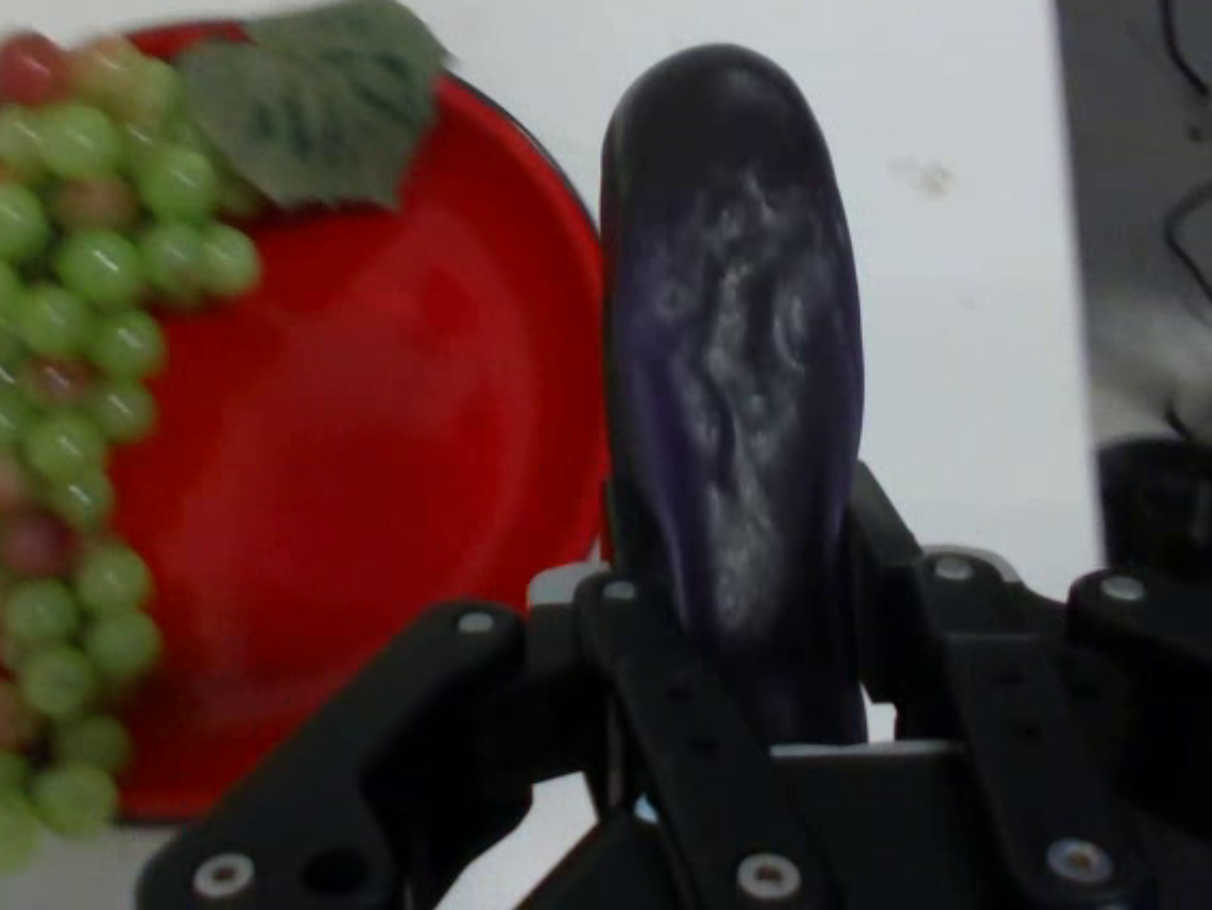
Suppose someone insists the leaf is not closer to the camera than the eggplant. Are they wrong or right?
Answer: right
A gripper sweeps horizontally across the image from the left edge to the right edge. Which does it pass first, the eggplant or the leaf?
Answer: the leaf
Suppose someone stood far beyond both objects, looking straight back toward the camera. Which would be nearer to them, the leaf or the eggplant?
Answer: the leaf
Is it wrong to say the leaf isn't to the left of the eggplant?
Answer: yes
If the photo were rotated 90 degrees clockwise, which would be further left: the eggplant or the leaf?
Answer: the eggplant
